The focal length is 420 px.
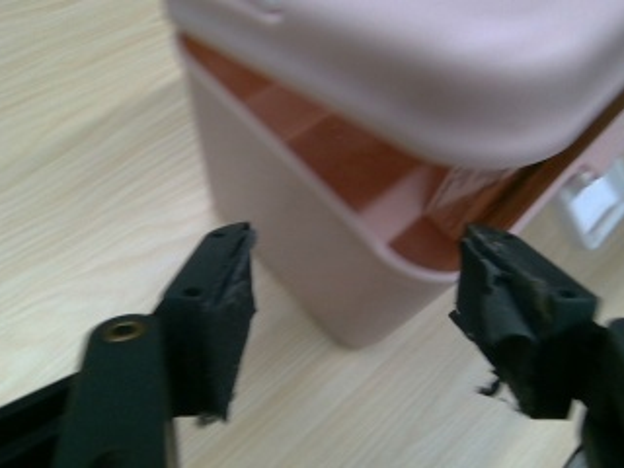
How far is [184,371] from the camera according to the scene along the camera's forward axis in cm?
7.3

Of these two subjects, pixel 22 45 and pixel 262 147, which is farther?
pixel 22 45

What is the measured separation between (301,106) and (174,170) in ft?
0.336

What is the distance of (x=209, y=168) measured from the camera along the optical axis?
23.2 cm

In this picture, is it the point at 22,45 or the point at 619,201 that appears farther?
the point at 22,45

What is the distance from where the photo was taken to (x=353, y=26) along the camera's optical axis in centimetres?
10.2

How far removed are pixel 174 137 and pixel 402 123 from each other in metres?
0.232

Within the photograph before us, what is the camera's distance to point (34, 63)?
12.55 inches

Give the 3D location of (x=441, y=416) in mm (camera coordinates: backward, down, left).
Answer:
(-235, 102, -73)

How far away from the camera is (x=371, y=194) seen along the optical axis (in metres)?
0.297

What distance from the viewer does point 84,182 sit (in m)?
0.278

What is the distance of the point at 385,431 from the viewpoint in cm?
22.9

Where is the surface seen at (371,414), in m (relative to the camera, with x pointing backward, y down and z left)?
(-0.232, 0.099, -0.033)

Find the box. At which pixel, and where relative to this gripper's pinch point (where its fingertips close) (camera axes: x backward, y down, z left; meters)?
(316,256), offset (-0.073, 0.002, 0.010)

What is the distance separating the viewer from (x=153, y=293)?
24.9 centimetres

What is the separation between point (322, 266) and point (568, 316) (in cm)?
12.8

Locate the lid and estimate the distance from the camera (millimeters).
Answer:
(453,67), 93 millimeters

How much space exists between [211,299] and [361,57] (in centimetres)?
7.1

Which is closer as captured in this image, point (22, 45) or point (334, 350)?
point (334, 350)
